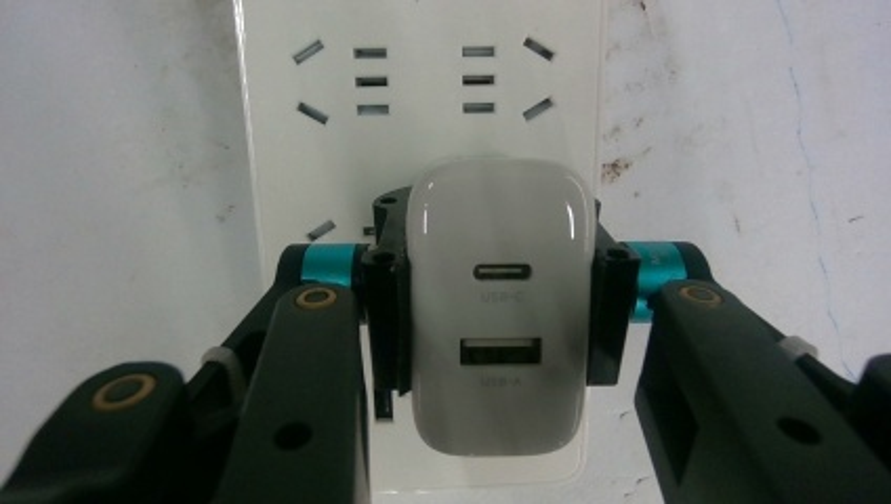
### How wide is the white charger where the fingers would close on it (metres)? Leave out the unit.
0.032

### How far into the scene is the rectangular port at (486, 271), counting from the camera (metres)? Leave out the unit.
0.081

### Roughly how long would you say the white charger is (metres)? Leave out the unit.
0.057

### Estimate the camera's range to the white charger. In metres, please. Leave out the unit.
0.082

